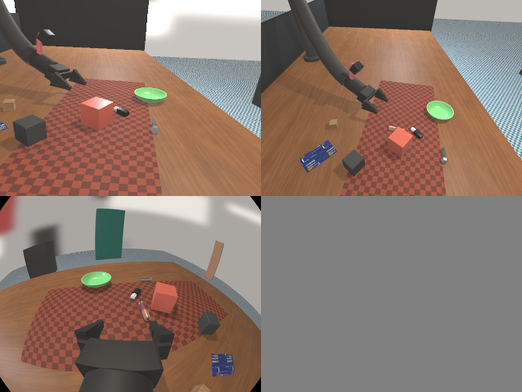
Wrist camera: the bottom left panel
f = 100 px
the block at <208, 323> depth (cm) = 15.0
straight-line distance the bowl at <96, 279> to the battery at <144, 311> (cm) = 20.9
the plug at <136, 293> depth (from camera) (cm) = 25.6
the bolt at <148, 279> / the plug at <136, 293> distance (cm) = 11.1
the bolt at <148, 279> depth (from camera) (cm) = 34.0
